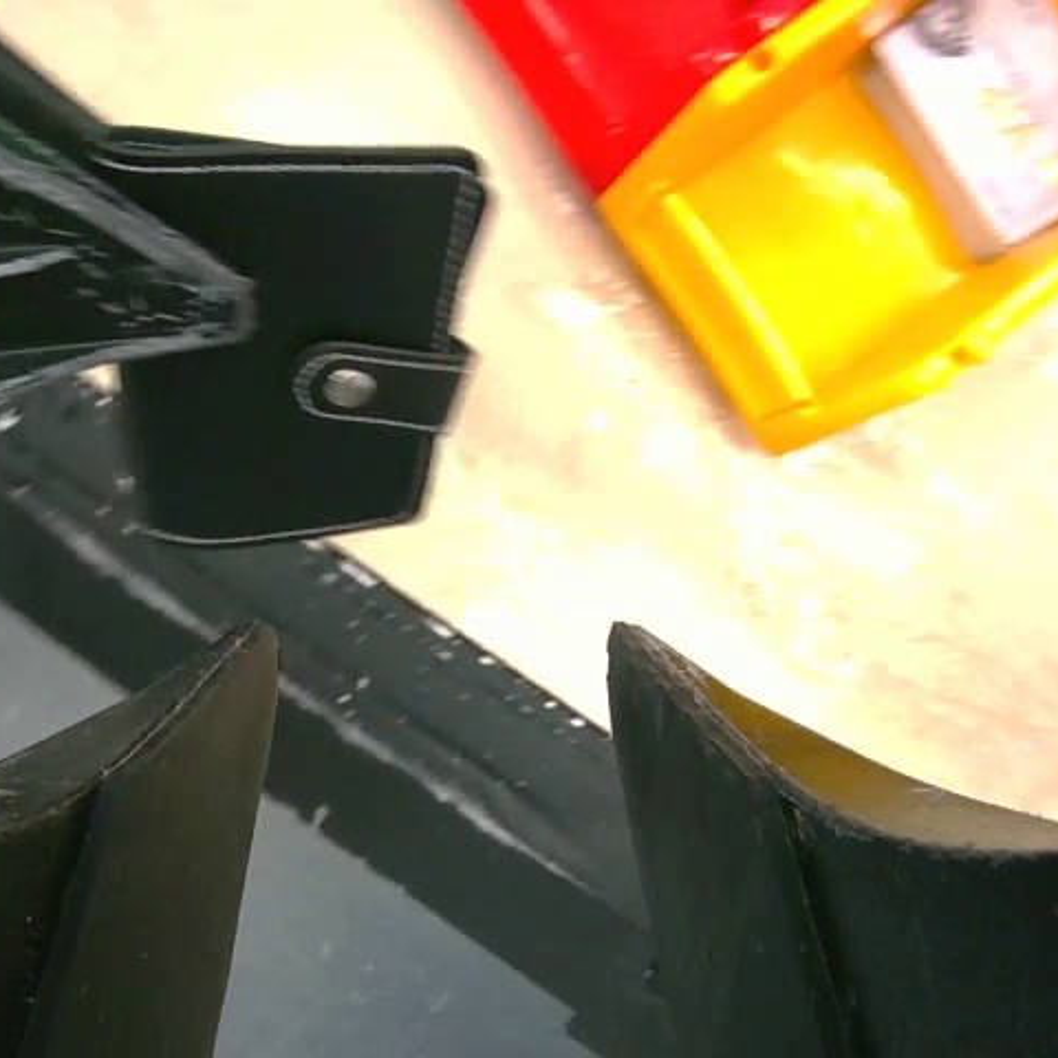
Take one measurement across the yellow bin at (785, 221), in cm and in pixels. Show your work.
True span ~ 12.1 cm
Opposite edges: (755, 50), (985, 357)
Apparent span = sqrt((985 - 755)**2 + (357 - 50)**2) = 384 px
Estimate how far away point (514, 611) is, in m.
0.378
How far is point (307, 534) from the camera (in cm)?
22.7
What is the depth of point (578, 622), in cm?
37.5
